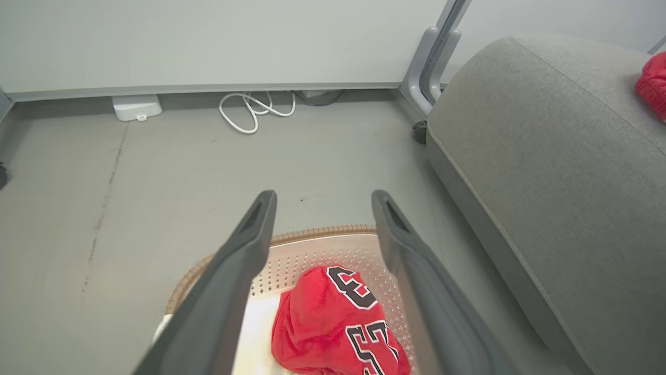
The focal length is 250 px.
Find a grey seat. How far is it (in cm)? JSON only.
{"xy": [547, 134], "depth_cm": 33.9}
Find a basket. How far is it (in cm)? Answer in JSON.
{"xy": [343, 245], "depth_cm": 34.6}
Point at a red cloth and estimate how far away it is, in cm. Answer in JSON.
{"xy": [331, 339], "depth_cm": 29.1}
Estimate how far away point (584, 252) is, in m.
0.302
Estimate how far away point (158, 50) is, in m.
0.481
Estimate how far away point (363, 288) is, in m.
0.316
